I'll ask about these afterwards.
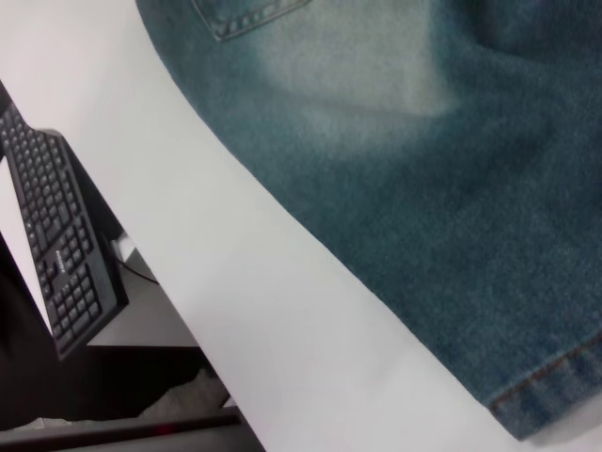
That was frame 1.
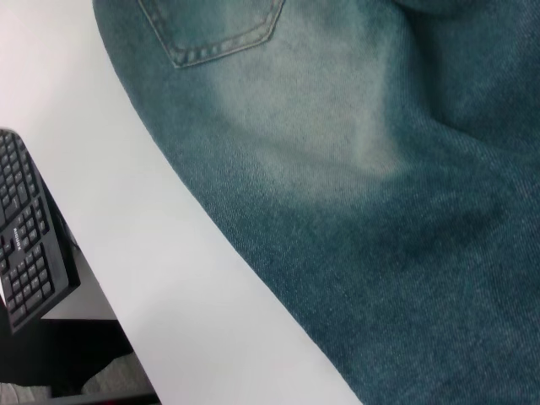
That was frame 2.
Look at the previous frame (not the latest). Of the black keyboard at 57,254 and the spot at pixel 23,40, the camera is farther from the black keyboard at 57,254.
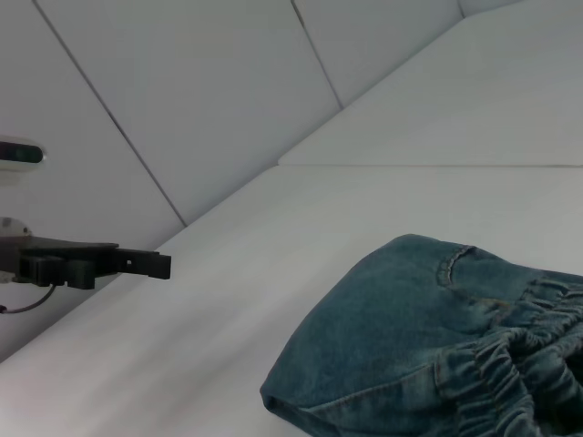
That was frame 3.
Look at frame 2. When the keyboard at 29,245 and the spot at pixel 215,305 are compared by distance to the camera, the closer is the spot at pixel 215,305.
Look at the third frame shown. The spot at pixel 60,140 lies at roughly 87.2 cm from the camera.
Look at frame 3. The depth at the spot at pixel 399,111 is 95.0 cm.
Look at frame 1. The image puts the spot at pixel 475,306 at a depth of 23.5 cm.
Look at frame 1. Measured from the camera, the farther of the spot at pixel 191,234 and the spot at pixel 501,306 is the spot at pixel 191,234.
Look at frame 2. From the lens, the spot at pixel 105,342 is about 83.2 cm away.
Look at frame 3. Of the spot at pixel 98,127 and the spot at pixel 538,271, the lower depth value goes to the spot at pixel 538,271.
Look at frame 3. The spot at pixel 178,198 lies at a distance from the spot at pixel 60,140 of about 21.2 cm.
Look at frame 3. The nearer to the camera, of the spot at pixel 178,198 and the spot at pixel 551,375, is the spot at pixel 551,375.
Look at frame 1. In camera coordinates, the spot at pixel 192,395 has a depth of 89.9 cm.
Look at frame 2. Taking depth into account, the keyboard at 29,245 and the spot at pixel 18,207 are 6.6 cm apart.
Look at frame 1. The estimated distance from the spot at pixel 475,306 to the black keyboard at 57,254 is 65.6 cm.
